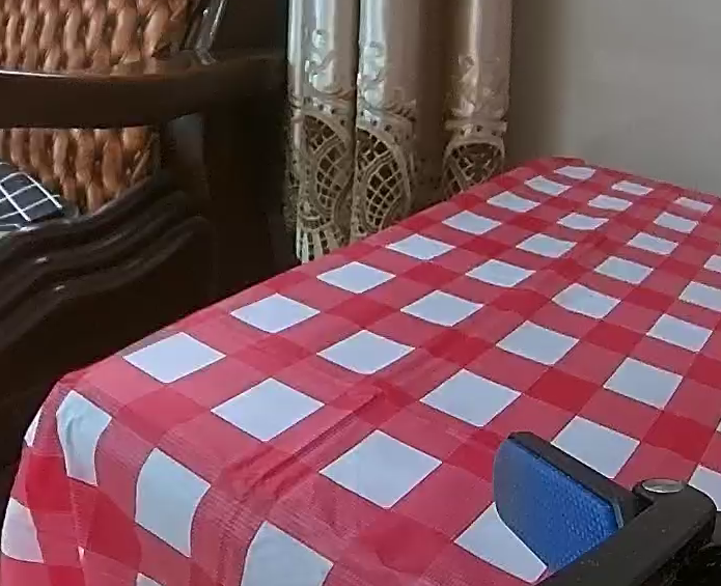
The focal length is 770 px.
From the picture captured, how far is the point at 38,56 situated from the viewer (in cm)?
89.5

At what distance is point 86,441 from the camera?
290mm

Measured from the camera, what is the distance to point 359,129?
2.266 ft

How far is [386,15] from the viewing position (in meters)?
0.646

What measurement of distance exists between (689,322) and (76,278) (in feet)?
1.731

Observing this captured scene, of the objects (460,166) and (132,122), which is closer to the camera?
(132,122)

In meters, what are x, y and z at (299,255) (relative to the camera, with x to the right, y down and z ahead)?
(-0.060, -0.037, 0.763)

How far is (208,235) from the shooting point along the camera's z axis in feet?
2.559

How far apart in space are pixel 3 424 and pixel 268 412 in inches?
17.04

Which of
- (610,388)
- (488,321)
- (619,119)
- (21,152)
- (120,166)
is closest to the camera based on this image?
(610,388)

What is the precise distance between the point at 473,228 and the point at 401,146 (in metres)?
0.205

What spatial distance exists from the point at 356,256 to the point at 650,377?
0.608 ft

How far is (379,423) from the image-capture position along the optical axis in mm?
296

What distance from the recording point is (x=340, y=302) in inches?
15.42

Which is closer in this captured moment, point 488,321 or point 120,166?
point 488,321

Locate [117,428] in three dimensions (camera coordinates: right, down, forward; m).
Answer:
(-0.093, 0.053, 0.286)

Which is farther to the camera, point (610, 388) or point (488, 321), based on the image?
point (488, 321)

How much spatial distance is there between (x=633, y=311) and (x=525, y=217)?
0.151 meters

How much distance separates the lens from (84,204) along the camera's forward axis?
84.3 centimetres

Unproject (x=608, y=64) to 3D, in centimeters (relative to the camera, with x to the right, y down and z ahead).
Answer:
(24.2, -21.2, 69.3)

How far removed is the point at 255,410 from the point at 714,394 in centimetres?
20.6

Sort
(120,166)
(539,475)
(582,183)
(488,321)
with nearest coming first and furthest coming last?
(539,475) → (488,321) → (582,183) → (120,166)

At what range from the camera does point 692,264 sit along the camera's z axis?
0.474m
